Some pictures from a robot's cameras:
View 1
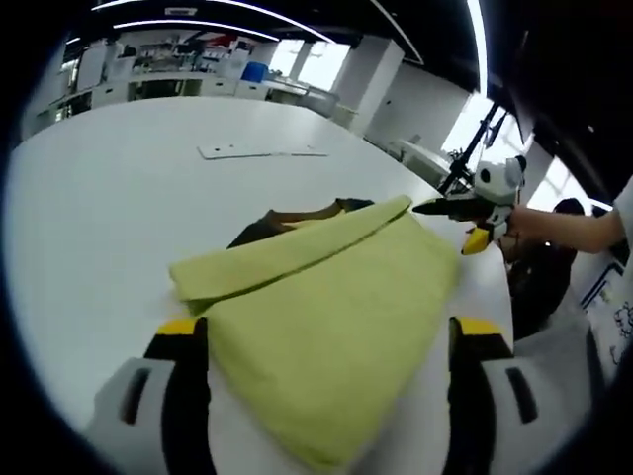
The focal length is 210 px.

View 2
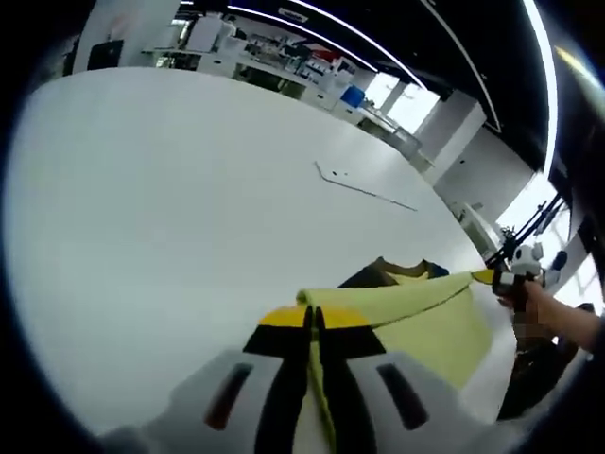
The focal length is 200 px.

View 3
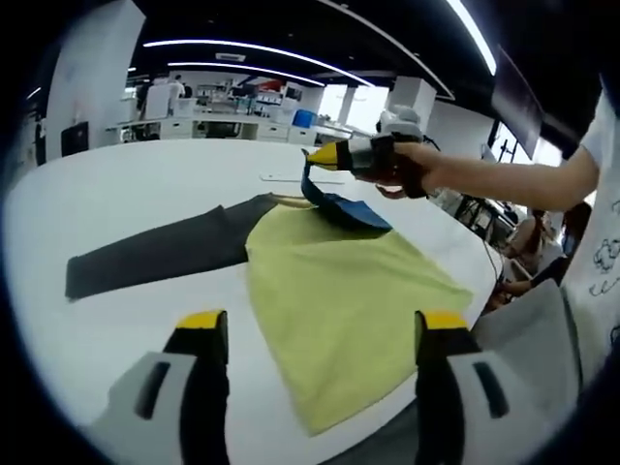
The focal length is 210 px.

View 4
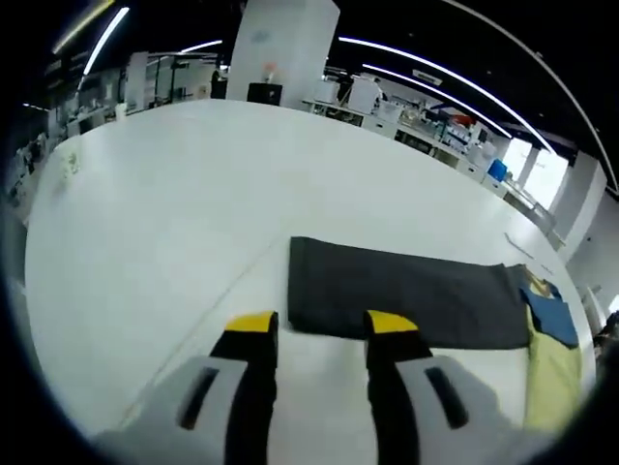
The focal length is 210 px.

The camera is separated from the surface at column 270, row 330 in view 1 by 0.4 ft.
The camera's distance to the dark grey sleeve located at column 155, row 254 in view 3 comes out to 0.7 ft.
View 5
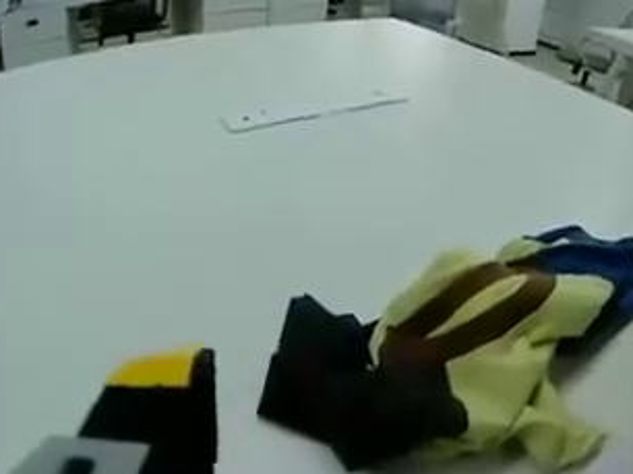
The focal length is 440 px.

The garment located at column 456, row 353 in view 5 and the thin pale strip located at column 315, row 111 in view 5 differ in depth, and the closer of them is the garment.
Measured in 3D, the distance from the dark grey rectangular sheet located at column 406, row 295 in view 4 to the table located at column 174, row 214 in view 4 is 0.8 ft.
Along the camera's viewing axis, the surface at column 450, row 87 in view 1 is 10.8 ft out.
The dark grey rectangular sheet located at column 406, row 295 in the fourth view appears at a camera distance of 0.5 ft.
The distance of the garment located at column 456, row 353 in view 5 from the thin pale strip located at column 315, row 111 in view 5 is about 1.5 ft.
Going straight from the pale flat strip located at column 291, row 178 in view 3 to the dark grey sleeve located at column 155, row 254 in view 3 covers 1.5 ft.
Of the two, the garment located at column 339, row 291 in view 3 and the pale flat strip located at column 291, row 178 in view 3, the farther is the pale flat strip.
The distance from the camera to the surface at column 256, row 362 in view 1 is 0.4 ft.
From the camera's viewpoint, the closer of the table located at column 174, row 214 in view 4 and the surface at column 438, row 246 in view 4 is the table located at column 174, row 214 in view 4.
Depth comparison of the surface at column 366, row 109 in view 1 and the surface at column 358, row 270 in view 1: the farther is the surface at column 366, row 109 in view 1.
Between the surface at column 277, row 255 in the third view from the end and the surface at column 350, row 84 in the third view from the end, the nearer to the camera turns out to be the surface at column 277, row 255 in the third view from the end.
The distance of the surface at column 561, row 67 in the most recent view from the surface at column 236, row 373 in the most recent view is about 15.5 ft.
